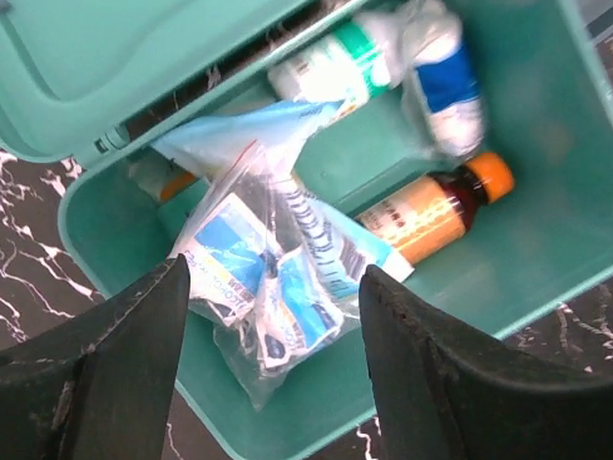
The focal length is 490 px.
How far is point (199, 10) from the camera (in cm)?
19.8
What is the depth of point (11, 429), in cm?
5.4
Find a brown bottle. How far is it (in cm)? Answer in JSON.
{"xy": [431, 212], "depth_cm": 28.4}
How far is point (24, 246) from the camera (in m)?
0.32
